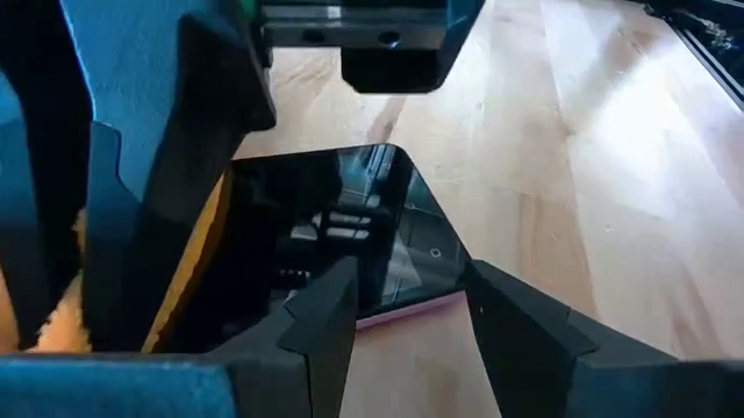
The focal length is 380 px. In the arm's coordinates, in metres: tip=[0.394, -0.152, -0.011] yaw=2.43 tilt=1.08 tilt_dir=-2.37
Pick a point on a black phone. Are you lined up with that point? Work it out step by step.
Black phone: at (348, 237)
Going straight down, the gripper lands at: (409, 277)
Offset right in the image ≈ -0.018 m
Offset up in the image ≈ 0.012 m
Image right, in the arm's axes = (cos(yaw), sin(yaw)) = (cos(2.43), sin(2.43)) = (-0.757, 0.653)
Image up, in the arm's axes = (-sin(yaw), cos(yaw)) = (-0.653, -0.757)
Move = offset right * image right + offset up * image up = -0.018 * (-0.757, 0.653) + 0.012 * (-0.653, -0.757) = (0.006, -0.021) m
New position = tip + move = (0.394, -0.152) + (0.006, -0.021) = (0.400, -0.173) m
Length of the move = sqrt(0.006^2 + (-0.021)^2) = 0.022 m
Lined up (within 0.02 m)? 0.022 >= 0.02, so no
